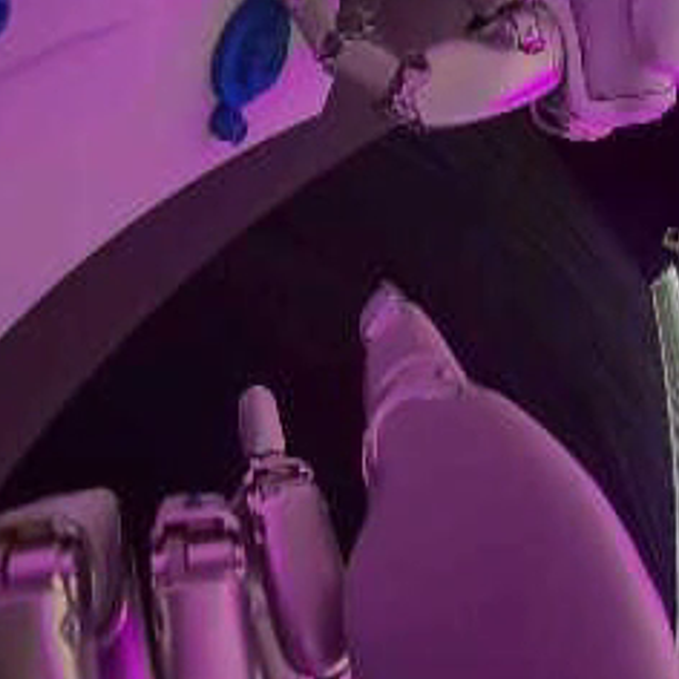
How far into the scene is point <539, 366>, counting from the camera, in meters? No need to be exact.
1.27

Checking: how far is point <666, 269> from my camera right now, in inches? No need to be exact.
95

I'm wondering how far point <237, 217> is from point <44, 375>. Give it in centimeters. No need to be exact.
23

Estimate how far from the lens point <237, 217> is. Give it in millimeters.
395

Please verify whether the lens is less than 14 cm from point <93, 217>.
No

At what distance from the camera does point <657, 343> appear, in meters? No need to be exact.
2.11

